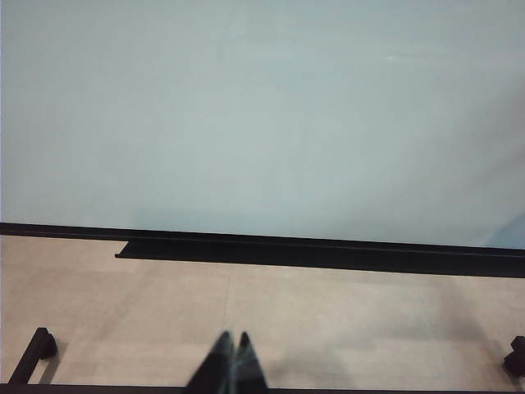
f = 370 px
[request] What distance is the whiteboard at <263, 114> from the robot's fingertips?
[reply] I estimate 438 mm.
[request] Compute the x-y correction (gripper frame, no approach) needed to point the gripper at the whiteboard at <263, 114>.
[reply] The gripper should go 3 mm to the left and 67 mm down.
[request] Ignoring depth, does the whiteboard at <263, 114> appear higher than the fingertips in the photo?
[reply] Yes.
